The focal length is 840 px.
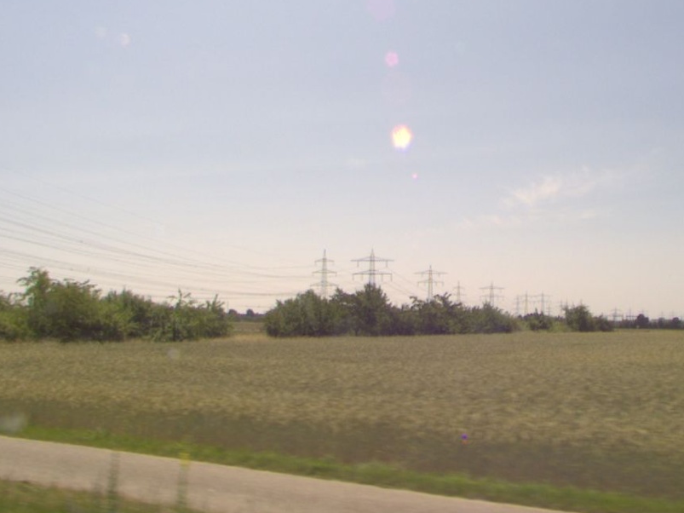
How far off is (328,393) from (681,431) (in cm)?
815

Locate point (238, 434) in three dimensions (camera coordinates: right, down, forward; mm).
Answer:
(-1950, 3280, 16242)

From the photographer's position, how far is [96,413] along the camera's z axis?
64.2ft

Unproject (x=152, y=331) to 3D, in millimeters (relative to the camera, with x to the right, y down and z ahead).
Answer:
(-13287, 5115, 61189)

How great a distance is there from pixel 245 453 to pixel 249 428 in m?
1.08

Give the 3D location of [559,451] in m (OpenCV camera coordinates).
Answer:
(3.28, 2.81, 12.20)

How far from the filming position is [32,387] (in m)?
21.1

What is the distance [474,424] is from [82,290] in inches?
1736

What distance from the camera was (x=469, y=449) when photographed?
43.6ft

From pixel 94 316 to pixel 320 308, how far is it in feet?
77.4

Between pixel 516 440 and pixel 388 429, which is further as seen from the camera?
pixel 388 429

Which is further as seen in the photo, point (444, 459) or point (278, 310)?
point (278, 310)

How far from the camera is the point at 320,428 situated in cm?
1540

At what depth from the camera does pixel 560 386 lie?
66.6 feet

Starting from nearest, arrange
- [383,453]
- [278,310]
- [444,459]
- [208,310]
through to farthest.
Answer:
[444,459]
[383,453]
[208,310]
[278,310]

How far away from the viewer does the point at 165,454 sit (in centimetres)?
1584

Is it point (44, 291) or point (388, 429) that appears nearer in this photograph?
point (388, 429)

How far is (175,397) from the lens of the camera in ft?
58.1

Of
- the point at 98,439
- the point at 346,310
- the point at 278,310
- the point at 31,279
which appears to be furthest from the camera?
the point at 346,310

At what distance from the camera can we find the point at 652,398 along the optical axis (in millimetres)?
17511

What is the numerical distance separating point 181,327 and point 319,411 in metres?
46.6

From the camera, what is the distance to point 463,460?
13.9 m

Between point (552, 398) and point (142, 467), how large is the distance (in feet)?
27.1
